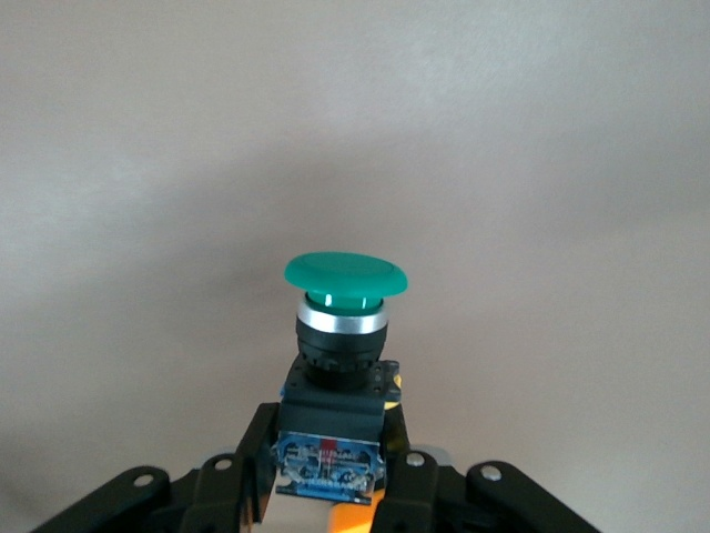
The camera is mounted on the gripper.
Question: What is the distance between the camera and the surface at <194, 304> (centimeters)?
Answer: ~37.4 cm

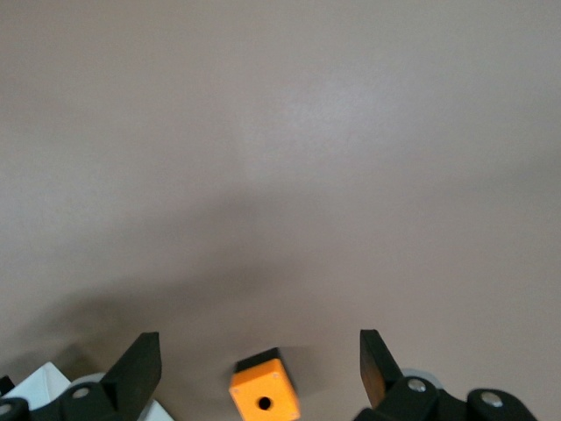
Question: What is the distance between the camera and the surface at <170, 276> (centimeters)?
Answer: ~49.9 cm

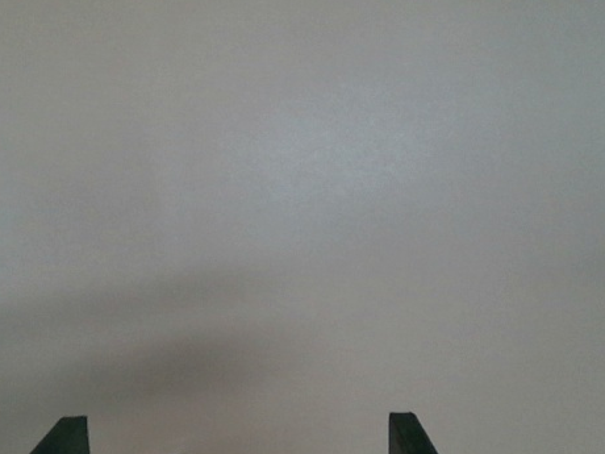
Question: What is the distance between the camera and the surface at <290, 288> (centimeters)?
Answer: ~55.6 cm

